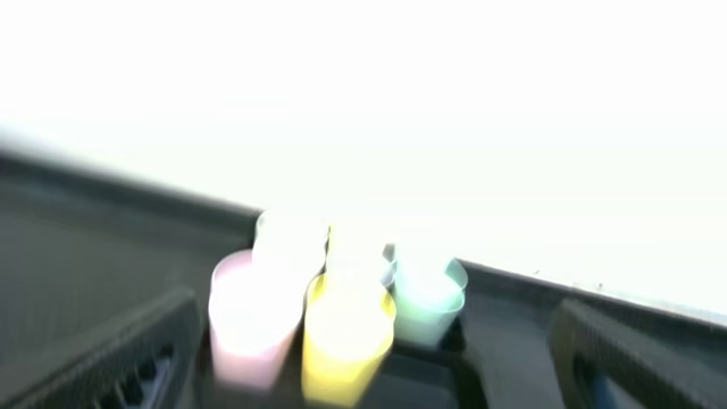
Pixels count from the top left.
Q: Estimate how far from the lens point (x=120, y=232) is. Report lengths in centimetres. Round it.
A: 47 cm
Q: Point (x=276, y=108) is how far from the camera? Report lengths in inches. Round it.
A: 18 in
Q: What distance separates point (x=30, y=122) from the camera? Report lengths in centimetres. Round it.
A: 52 cm
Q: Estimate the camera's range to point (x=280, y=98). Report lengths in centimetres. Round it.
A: 46 cm
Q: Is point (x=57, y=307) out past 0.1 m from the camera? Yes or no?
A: yes
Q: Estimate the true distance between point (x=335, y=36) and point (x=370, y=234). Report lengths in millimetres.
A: 243 mm
